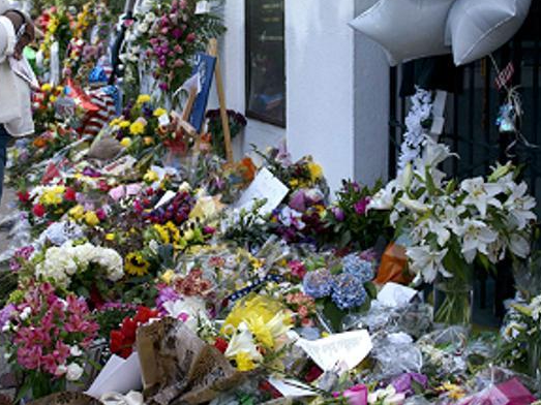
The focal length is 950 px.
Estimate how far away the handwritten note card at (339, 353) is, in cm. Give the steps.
Edge pixels: (295, 344), (370, 335)
Physical size ≈ 27.2 cm
Apparent size = √((370 - 295)² + (344 - 335)²) = 76 px
Depth = focal length · physical size / apparent size = 950 · 27.2 / 76 = 340.0 cm
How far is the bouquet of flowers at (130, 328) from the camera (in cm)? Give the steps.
Edge pixels: (148, 306), (111, 353)
Physical size ≈ 23.0 cm
Apparent size = √((148 - 111)² + (353 - 306)²) = 60 px
Depth = focal length · physical size / apparent size = 950 · 23.0 / 60 = 364.2 cm
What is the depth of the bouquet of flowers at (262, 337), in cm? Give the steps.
Edge pixels: (256, 293), (256, 369)
Physical size ≈ 27.3 cm
Apparent size = 369 - 293 = 76 px
Depth = focal length · physical size / apparent size = 950 · 27.3 / 76 = 341.2 cm
